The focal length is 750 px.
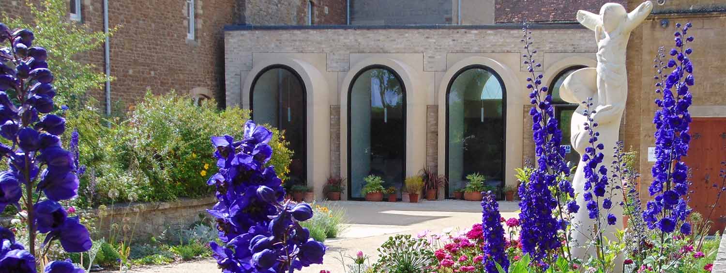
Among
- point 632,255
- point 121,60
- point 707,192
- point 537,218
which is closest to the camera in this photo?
point 537,218

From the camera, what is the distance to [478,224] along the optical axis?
6.54 meters

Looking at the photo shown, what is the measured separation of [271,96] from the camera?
18438mm

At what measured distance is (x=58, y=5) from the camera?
540 inches

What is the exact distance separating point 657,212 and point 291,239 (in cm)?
322

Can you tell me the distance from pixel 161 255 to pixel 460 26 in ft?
34.5

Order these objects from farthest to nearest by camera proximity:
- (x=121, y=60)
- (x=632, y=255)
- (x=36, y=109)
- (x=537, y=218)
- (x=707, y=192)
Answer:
(x=121, y=60)
(x=707, y=192)
(x=632, y=255)
(x=537, y=218)
(x=36, y=109)

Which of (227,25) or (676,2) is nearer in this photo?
(676,2)

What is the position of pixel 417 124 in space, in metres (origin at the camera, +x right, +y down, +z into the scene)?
(1.30, -0.29, 17.88)

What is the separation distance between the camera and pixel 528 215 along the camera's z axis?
14.6 ft

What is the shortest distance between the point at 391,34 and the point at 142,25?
19.5 feet

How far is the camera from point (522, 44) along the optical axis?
56.9 feet

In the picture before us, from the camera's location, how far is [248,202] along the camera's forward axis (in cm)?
226

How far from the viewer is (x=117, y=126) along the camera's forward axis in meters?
11.7

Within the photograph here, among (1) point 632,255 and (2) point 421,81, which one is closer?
(1) point 632,255

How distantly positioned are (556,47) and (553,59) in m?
0.29

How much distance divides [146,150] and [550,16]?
55.7ft

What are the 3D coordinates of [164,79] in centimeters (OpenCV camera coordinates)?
(-486, -140, 1830)

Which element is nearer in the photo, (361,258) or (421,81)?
(361,258)

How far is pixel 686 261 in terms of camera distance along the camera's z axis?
5.96 meters

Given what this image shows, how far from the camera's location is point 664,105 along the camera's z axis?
4652 mm

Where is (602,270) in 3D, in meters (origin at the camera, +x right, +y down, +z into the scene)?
(1.66, 0.93, 5.18)

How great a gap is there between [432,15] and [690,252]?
20.5 meters
